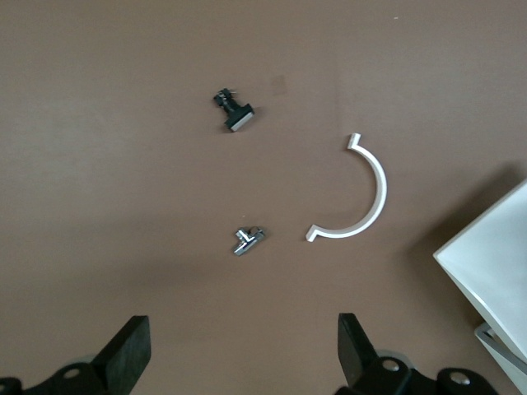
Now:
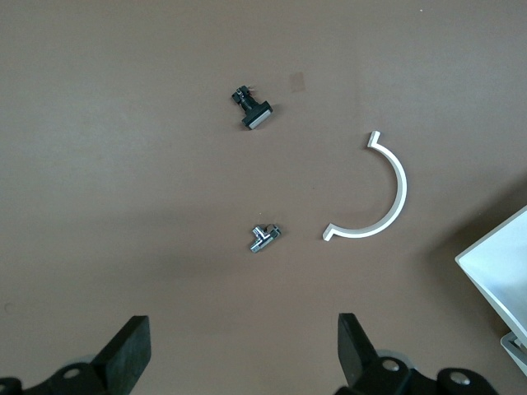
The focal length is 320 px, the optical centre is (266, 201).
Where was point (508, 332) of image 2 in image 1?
[481, 323]
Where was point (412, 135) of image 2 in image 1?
[390, 137]
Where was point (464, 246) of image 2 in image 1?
[439, 243]
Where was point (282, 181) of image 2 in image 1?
[265, 183]
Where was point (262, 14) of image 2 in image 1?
[243, 17]
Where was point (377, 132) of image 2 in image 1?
[357, 135]
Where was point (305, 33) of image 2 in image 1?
[285, 36]
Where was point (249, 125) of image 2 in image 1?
[231, 127]
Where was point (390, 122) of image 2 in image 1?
[369, 124]
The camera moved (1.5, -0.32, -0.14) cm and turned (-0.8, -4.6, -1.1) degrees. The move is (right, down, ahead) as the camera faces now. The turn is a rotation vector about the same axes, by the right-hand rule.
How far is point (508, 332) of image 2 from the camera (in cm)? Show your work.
Same point in image 1: (481, 323)
Lens distortion: small
Without the rotation = (481, 323) rotated by (0.8, 4.6, 1.1) degrees = (517, 330)
Parallax in x = 517 - 508 = 9 px, too small to triangulate
Estimated depth ≈ 55.8 cm
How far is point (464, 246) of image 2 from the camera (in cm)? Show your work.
Same point in image 1: (439, 243)
Lens distortion: small
Without the rotation = (439, 243) rotated by (0.8, 4.6, 1.1) degrees = (473, 244)
Parallax in x = 473 - 464 = 9 px, too small to triangulate
Estimated depth ≈ 53.9 cm
